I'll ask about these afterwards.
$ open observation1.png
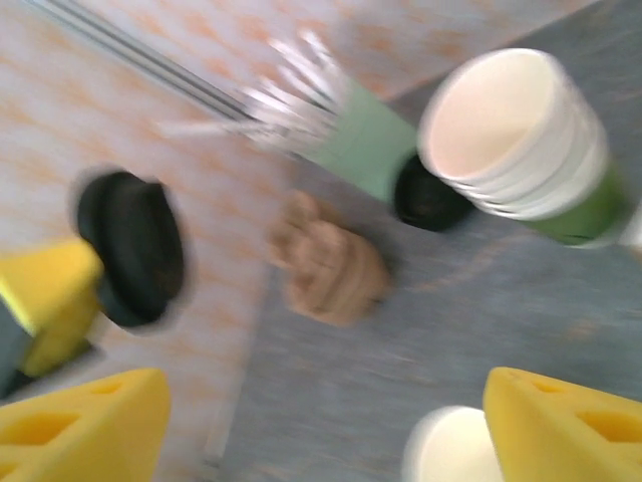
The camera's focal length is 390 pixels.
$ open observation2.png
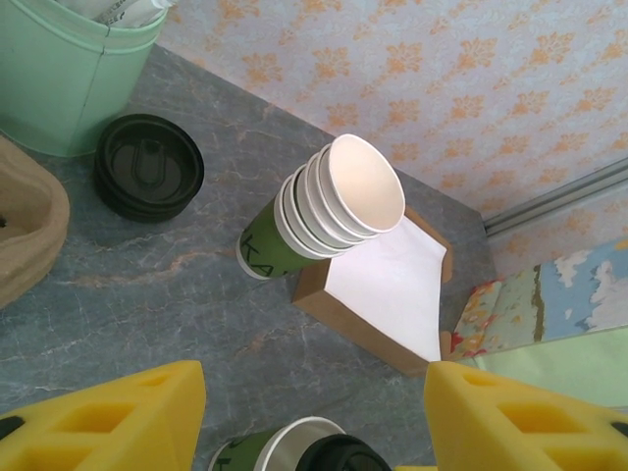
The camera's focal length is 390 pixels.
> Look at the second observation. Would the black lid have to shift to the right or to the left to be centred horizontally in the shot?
right
